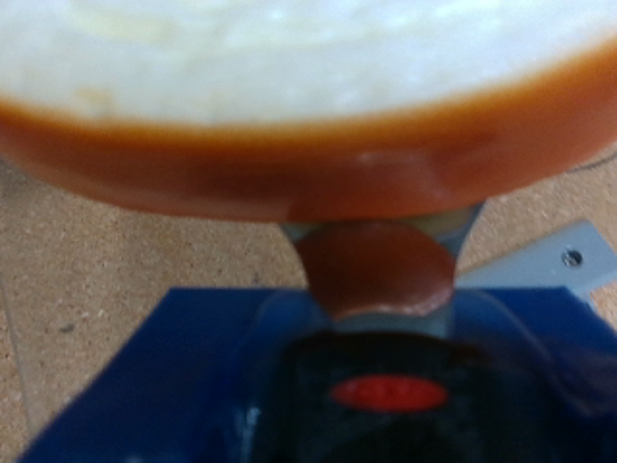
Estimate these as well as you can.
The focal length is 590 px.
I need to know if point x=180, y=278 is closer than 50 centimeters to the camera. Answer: Yes.
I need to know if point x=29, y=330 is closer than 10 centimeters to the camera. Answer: No.
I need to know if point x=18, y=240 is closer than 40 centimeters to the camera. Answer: Yes.
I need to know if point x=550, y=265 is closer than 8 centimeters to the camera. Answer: No.
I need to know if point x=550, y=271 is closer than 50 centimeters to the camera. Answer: Yes.
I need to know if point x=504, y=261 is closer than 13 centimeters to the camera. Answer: No.
